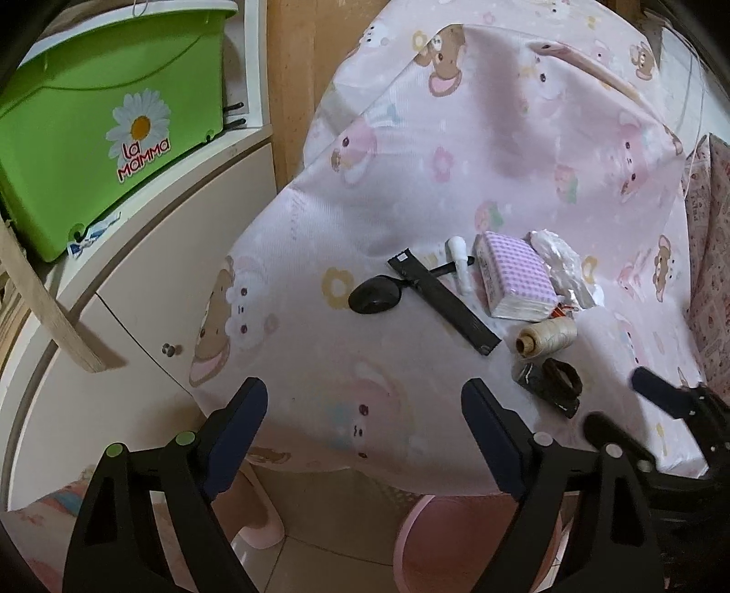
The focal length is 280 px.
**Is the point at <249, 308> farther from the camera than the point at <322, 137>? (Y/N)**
N

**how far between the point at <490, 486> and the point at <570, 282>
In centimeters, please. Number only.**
17

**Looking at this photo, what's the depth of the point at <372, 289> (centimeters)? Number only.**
20

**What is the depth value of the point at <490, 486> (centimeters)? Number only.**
12

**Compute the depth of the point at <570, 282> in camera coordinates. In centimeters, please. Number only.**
18

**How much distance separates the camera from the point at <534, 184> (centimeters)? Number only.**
19

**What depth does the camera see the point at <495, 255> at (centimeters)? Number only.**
20

